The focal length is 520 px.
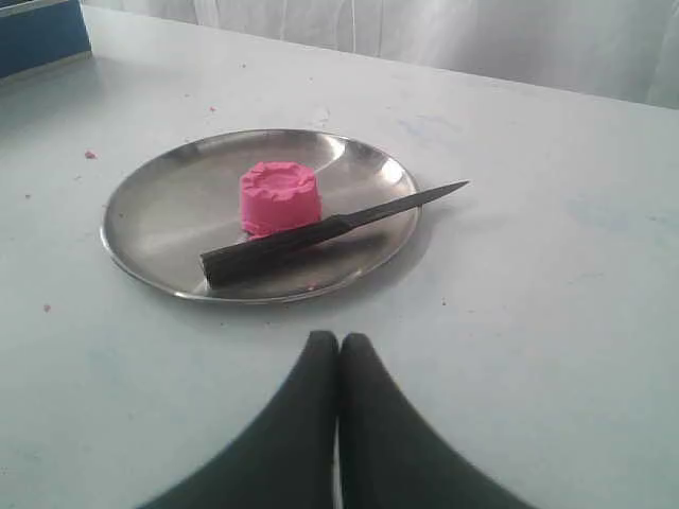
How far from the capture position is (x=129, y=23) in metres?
0.992

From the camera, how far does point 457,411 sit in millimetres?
285

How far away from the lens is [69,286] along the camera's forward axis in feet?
1.278

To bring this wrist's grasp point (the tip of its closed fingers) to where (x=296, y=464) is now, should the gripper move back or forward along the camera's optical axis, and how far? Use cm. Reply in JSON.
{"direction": "back", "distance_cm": 5.6}

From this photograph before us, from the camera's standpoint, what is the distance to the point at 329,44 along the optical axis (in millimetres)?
942

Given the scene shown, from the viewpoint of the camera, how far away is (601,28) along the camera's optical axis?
2.307ft

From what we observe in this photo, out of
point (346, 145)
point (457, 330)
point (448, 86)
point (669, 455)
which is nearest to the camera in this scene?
point (669, 455)

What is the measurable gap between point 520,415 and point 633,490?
5.9 cm

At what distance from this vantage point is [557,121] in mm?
560

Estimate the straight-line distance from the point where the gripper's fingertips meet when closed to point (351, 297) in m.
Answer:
0.239

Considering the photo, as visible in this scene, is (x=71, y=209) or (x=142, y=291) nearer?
(x=142, y=291)

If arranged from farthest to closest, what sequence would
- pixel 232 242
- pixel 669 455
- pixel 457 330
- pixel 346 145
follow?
pixel 346 145
pixel 232 242
pixel 457 330
pixel 669 455

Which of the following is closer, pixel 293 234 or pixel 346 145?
pixel 293 234

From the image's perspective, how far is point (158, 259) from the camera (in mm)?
399

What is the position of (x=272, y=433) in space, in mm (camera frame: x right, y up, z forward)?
(-9, -28, 73)

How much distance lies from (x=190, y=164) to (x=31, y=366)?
0.234 meters

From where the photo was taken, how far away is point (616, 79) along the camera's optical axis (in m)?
0.721

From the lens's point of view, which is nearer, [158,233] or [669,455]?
[669,455]

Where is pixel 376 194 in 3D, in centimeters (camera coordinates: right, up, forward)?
(3.3, 3.3, 45.2)

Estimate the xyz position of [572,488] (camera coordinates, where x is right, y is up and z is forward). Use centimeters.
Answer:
(11.0, -12.0, 24.8)

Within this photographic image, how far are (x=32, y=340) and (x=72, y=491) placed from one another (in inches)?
4.84

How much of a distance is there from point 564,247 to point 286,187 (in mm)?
215

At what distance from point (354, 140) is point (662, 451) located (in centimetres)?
35.5

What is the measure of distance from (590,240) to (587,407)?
15.4cm

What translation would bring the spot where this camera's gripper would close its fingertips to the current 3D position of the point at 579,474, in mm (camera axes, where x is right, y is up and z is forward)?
(116, -84, 133)

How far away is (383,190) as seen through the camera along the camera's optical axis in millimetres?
456

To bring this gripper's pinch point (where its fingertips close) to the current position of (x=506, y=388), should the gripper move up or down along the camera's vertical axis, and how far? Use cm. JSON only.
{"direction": "down", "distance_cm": 5.6}
